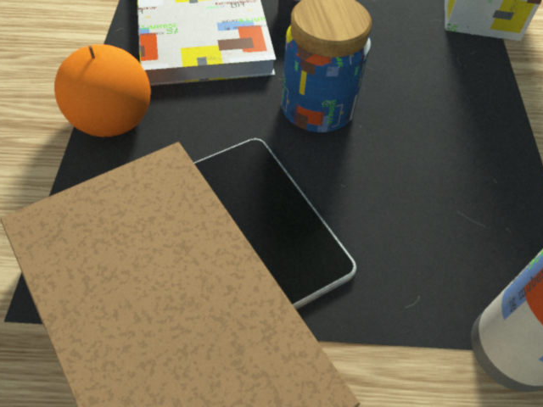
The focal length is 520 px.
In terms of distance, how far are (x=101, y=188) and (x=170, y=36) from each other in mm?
207

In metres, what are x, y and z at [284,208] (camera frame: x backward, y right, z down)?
(-0.392, 0.010, 0.004)

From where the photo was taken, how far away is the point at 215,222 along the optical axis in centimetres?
32.8

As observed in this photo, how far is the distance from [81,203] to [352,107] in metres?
0.23

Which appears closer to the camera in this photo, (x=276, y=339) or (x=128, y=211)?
(x=276, y=339)

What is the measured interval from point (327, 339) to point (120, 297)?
137 millimetres

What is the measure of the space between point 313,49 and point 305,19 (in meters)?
0.02

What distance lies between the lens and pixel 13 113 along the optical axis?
1.470 feet

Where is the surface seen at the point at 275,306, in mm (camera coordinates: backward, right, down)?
(-297, 2, 59)

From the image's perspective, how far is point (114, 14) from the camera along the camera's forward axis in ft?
1.73

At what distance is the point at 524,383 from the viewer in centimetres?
31.7

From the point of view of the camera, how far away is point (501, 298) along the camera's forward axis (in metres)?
0.31

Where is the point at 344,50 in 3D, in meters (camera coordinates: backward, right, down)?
(-0.374, 0.053, -0.111)

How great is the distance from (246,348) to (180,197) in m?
0.11

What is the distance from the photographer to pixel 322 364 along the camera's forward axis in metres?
0.28

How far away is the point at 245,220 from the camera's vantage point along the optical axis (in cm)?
38.5

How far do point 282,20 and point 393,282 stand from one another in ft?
0.94

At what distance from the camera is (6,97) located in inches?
18.06

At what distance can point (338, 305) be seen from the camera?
1.175 ft
